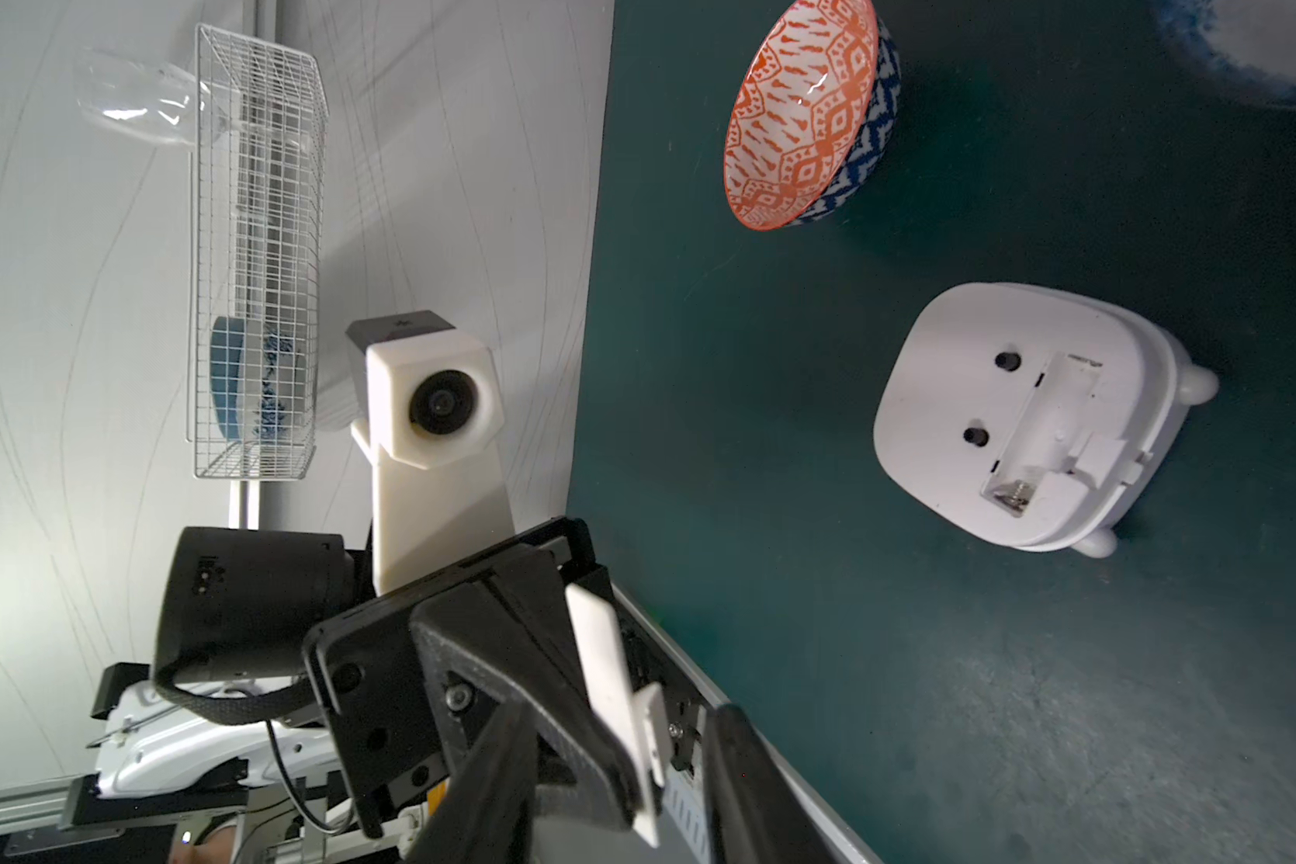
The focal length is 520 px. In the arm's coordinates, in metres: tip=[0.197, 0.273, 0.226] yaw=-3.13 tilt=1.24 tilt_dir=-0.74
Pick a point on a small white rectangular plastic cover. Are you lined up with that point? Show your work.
Small white rectangular plastic cover: at (607, 678)
Spot straight below the gripper: (655, 731)
Offset right in the image ≈ -0.009 m
Offset up in the image ≈ 0.007 m
Image right, in the arm's axes = (cos(yaw), sin(yaw)) = (cos(-3.13), sin(-3.13)) = (-1.000, -0.012)
Image up, in the arm's axes = (-sin(yaw), cos(yaw)) = (0.012, -1.000)
Move = offset right * image right + offset up * image up = -0.009 * (-1.000, -0.012) + 0.007 * (0.012, -1.000) = (0.009, -0.007) m
Goal = tip + move = (0.197, 0.273) + (0.009, -0.007) = (0.206, 0.266) m
Length of the move = sqrt(0.009^2 + (-0.007)^2) = 0.011 m
Lined up (within 0.02 m)? 0.011 < 0.02, so yes
